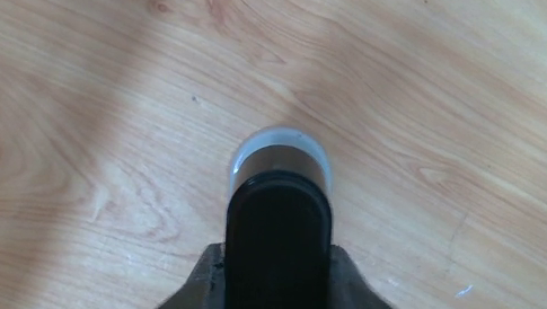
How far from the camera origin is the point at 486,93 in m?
0.18

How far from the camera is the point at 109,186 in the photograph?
0.592ft

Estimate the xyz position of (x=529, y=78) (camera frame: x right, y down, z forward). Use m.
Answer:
(0.094, -0.028, 0.180)

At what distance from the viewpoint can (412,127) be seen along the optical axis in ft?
0.59

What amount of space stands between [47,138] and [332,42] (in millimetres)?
108

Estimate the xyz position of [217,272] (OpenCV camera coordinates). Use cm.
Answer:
(-1.4, 2.8, 11.6)

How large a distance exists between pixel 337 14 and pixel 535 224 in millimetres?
109

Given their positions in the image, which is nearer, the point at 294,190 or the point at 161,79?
the point at 294,190

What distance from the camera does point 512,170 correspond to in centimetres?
18.1

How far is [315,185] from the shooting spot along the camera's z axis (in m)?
0.12

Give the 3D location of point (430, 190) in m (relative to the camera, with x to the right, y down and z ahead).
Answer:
(0.059, 0.014, 0.182)

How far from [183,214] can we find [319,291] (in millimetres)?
77

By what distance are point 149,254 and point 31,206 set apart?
0.05m

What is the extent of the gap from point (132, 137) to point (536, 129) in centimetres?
14.9

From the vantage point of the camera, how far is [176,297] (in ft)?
0.33

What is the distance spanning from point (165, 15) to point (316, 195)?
0.319ft

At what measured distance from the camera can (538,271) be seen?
0.18m

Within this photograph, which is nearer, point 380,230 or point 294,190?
point 294,190

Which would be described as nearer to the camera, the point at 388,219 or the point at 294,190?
the point at 294,190

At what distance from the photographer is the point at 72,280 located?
18.2 centimetres

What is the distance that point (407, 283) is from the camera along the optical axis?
184mm
